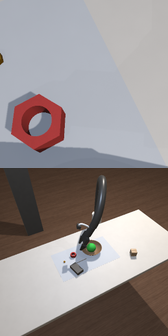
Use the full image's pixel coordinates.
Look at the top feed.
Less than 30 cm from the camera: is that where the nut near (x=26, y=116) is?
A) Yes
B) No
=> A)
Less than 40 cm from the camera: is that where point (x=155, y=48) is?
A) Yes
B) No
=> A)
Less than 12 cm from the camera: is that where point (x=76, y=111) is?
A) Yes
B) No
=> B)
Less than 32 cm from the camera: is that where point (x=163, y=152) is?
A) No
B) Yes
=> B)
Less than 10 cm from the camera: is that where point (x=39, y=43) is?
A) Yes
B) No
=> B)
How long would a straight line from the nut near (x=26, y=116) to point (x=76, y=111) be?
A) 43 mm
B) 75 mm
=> A)
